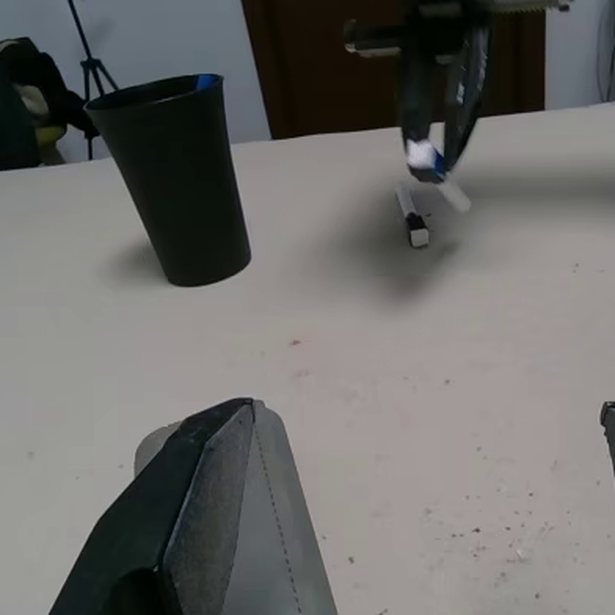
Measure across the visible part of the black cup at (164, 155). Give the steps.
True size: about 13.2 cm
Endpoints: (152, 81), (185, 284)
Size in the image = sqrt((185 - 152)^2 + (284 - 81)^2) = 206 px
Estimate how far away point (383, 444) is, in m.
0.249
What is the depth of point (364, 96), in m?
2.099
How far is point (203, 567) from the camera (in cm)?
8.8
